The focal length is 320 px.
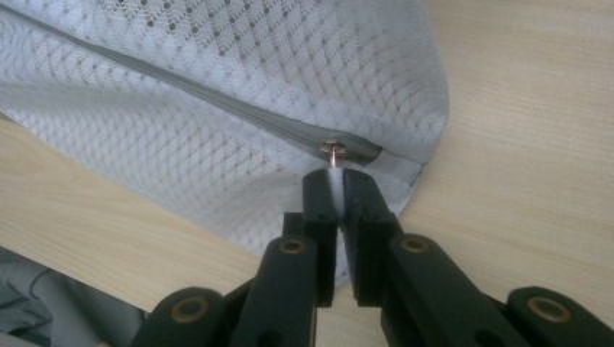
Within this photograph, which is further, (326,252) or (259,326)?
(326,252)

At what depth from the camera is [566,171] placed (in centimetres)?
13.5

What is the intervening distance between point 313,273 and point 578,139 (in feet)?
0.46

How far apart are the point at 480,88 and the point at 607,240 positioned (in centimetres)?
8.3

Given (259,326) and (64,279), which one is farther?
(64,279)

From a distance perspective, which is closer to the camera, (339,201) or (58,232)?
(339,201)

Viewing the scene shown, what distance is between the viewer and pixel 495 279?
0.459 ft

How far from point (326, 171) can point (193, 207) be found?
0.09 m

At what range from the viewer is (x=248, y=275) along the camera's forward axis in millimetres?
170

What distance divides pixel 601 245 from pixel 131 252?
238 millimetres

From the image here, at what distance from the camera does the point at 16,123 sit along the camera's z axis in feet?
0.70

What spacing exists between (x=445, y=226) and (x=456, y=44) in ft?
0.28

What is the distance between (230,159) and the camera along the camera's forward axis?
14.2cm

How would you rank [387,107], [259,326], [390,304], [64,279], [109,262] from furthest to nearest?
[64,279]
[109,262]
[387,107]
[390,304]
[259,326]

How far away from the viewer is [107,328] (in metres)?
0.25

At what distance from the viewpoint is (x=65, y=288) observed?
9.45 inches

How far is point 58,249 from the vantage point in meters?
0.20

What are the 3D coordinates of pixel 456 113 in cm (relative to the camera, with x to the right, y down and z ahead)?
(7.0, -2.8, 14.6)

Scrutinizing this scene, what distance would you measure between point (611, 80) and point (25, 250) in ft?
1.11

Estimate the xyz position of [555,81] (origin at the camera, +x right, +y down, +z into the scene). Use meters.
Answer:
(0.109, -0.040, 0.137)

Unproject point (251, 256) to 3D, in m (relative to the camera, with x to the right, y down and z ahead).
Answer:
(-0.030, 0.045, 0.170)

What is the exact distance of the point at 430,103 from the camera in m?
0.11

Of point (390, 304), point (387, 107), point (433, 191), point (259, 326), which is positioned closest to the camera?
point (259, 326)
